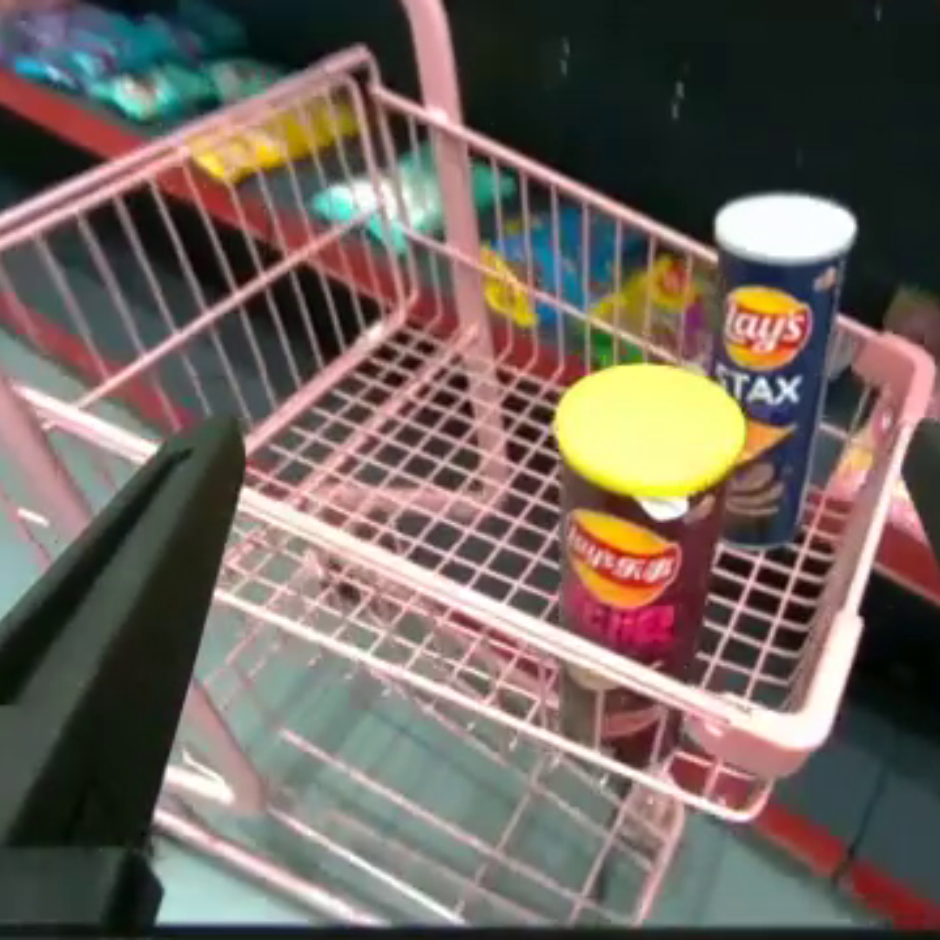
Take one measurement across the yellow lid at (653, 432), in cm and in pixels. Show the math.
True size ~ 7.0 cm
Opposite edges: (568, 389), (729, 470)
Size in the image = sqrt((729 - 568)**2 + (470 - 389)**2) = 180 px
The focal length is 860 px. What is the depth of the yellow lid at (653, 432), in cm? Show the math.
Distance = focal length * true size / size in the image = 860 * 7.0 / 180 = 33.4 cm
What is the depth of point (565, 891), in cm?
95.2
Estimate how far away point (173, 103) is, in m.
1.090
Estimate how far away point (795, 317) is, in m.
0.443
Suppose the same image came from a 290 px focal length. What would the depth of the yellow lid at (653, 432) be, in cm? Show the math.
Distance = focal length * true size / size in the image = 290 * 7.0 / 180 = 11.3 cm
